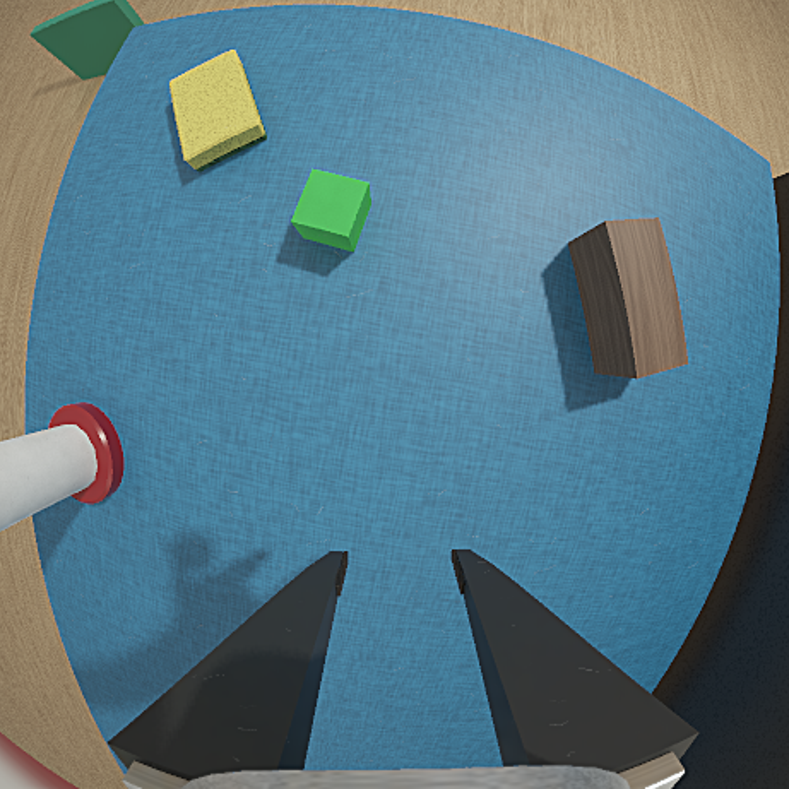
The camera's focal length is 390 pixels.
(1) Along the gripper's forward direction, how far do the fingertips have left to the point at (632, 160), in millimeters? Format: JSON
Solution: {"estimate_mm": 150}
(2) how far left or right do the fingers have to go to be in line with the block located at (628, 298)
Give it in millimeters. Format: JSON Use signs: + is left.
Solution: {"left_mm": -146}
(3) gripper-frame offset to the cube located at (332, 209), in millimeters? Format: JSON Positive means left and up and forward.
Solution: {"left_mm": 41, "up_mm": 162, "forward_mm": 107}
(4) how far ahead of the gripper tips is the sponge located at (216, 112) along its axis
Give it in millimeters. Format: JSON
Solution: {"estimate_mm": 118}
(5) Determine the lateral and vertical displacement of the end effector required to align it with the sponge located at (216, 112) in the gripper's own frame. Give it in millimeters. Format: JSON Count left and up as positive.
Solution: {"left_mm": 140, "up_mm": 261}
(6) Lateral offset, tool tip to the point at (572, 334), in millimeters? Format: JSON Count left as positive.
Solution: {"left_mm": -132}
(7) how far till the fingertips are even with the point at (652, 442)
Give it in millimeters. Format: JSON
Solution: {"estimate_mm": 151}
